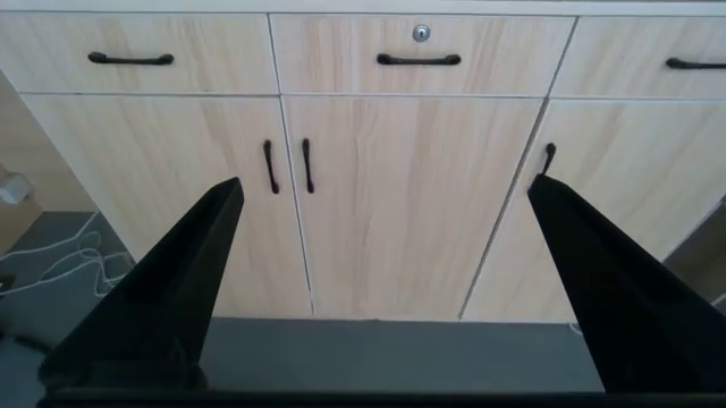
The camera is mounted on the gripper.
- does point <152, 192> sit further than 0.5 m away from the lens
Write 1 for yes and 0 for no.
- 1
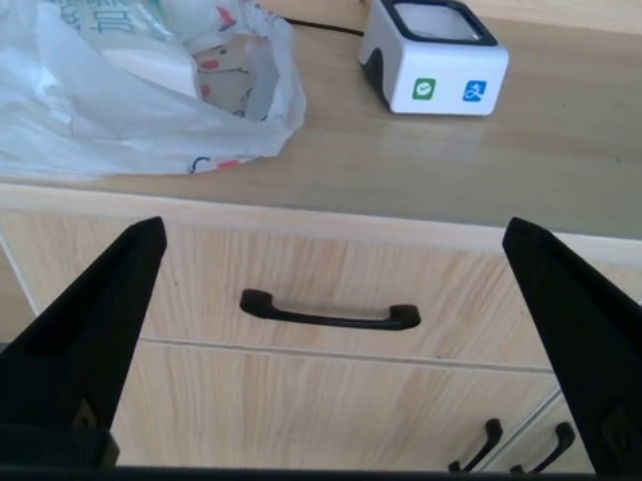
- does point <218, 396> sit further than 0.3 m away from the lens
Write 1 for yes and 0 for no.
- 1
